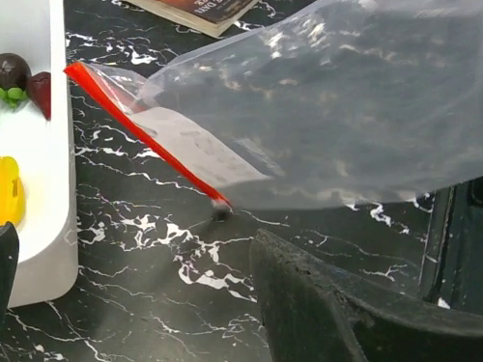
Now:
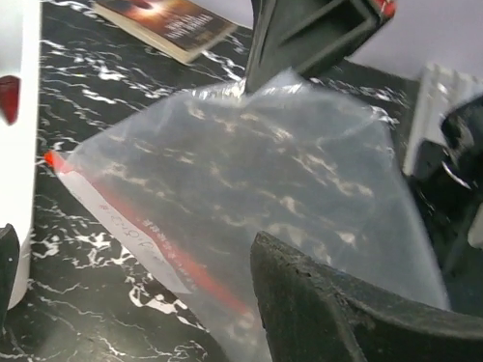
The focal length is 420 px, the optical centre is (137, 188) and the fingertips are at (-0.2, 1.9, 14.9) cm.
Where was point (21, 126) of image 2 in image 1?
[56, 119]
